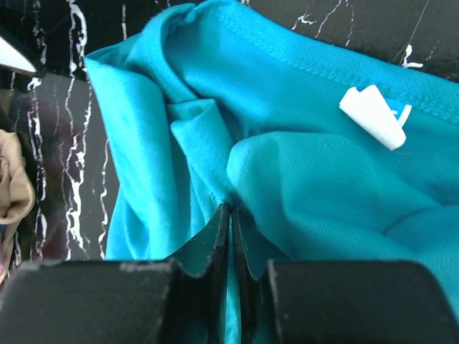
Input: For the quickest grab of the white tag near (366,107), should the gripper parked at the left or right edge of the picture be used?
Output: Right
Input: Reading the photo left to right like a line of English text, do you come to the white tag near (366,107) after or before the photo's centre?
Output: After
